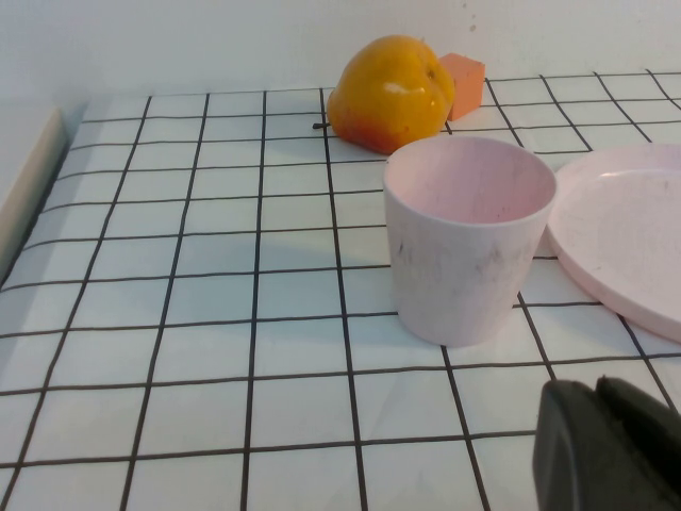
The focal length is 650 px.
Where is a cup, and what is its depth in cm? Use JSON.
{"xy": [469, 250], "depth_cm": 27.3}
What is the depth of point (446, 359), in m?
0.321
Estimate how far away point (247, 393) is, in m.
0.306
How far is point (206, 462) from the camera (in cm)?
27.8
